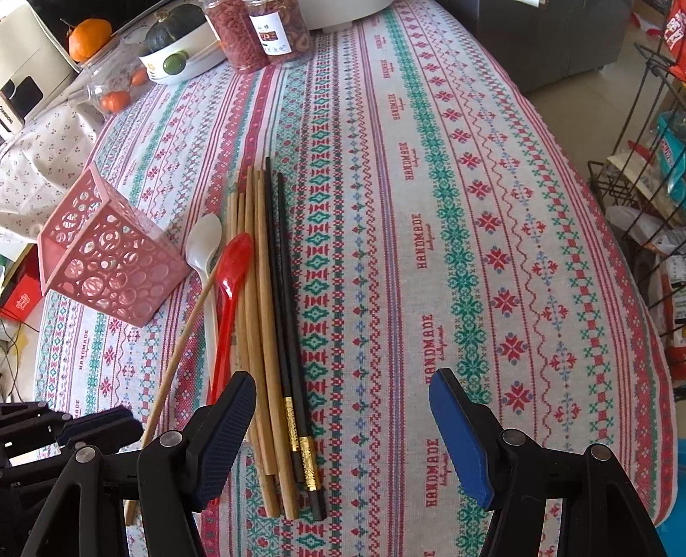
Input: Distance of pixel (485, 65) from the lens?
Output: Approximately 10.2 in.
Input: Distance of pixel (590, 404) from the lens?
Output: Approximately 5.3 in.
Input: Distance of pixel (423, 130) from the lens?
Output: Approximately 9.3 in.
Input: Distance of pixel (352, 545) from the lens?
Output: Approximately 5.4 in.
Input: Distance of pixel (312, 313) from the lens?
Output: Approximately 7.8 in.
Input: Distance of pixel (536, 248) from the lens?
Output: Approximately 7.1 in.
